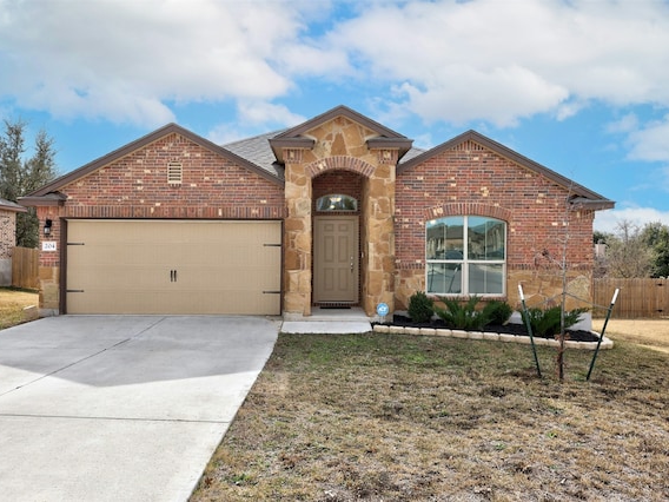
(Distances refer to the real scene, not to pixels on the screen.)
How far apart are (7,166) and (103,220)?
72.2ft

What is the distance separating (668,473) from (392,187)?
7.54m

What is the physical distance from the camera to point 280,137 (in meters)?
10.2

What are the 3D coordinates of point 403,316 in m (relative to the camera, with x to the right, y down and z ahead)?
(1.56, 1.48, 11.00)

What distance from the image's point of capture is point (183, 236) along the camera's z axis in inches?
442

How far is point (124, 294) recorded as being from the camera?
36.8 ft

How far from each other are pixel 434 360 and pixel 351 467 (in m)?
4.16

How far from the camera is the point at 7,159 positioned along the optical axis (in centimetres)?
2796

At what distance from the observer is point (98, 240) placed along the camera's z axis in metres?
11.2

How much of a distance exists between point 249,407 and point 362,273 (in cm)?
741

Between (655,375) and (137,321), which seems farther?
(137,321)

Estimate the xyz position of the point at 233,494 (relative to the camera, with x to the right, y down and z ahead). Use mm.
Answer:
(-688, 1660, 3287)

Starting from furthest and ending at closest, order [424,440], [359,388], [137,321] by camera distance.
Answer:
1. [137,321]
2. [359,388]
3. [424,440]

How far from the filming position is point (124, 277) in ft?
36.8

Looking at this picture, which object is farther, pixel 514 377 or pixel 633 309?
pixel 633 309

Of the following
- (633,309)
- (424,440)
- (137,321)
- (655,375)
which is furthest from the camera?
(633,309)

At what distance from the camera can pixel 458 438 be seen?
14.3ft

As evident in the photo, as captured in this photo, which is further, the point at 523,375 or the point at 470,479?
the point at 523,375

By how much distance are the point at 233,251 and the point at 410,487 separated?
8487 mm

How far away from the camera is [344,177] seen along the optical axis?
484 inches

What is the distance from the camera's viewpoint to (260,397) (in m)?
5.37

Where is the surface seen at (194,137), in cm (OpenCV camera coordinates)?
(-316, -257, 1088)

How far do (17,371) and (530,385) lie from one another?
267 inches
